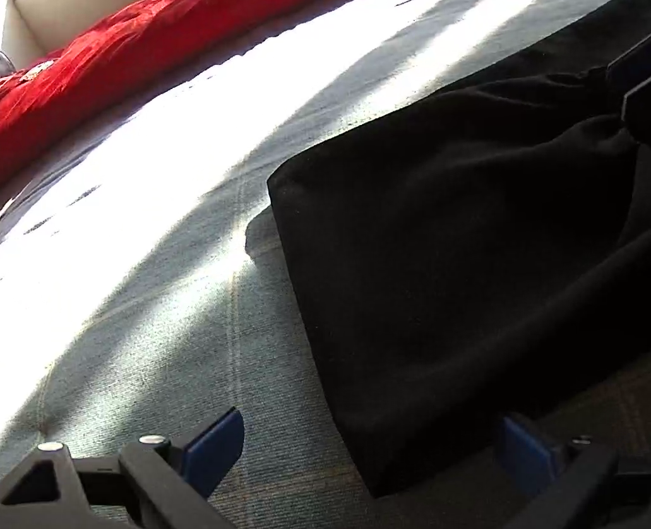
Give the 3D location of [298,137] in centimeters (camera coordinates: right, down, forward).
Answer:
(-2.3, -10.3, 37.1)

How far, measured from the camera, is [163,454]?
0.332 feet

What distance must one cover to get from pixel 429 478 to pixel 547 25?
0.408 m

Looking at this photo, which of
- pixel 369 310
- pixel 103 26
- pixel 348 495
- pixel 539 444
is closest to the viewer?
pixel 539 444

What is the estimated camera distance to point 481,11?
1.455ft

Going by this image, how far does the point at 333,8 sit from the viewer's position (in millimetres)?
642

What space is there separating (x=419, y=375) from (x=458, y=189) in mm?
95

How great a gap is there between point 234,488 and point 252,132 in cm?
31.9

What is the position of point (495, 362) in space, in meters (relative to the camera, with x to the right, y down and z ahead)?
(0.059, 0.034, 0.154)

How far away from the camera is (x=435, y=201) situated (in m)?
0.217

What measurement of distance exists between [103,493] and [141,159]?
469mm

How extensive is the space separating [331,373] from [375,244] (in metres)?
0.064

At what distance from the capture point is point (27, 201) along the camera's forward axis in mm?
623

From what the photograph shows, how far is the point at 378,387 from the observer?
0.560 ft

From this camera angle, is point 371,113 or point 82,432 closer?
point 82,432

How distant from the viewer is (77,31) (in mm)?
2065

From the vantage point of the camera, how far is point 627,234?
18.0cm

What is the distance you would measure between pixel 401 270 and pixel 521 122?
5.20 inches

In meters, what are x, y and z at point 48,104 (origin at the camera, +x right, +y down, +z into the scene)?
(-0.522, -0.306, 0.735)

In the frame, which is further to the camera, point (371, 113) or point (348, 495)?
point (371, 113)

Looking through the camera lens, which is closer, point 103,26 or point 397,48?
point 397,48

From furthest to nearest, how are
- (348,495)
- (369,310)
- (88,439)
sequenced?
(88,439) > (369,310) > (348,495)

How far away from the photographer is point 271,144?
381 mm
